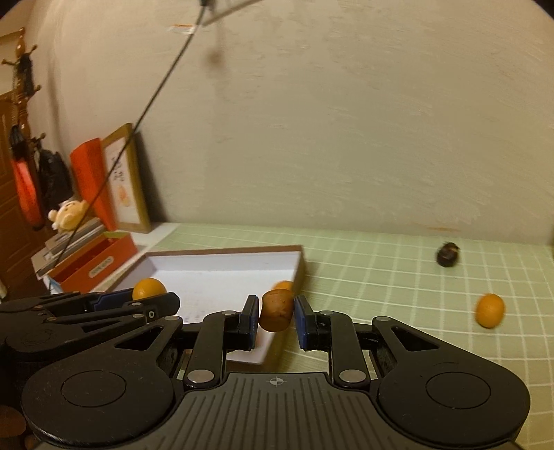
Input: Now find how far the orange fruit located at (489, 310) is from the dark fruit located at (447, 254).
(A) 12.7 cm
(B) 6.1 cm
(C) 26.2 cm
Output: A
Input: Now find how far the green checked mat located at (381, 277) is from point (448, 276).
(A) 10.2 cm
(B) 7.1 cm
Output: A
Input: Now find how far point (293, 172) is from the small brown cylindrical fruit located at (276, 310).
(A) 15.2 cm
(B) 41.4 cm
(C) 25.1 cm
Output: B
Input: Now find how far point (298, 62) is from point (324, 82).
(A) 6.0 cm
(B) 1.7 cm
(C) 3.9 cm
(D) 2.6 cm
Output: A
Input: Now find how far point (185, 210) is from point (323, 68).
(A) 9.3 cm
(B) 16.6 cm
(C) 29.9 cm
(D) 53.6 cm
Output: D
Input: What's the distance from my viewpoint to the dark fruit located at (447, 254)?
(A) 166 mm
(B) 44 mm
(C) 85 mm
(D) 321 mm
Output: D
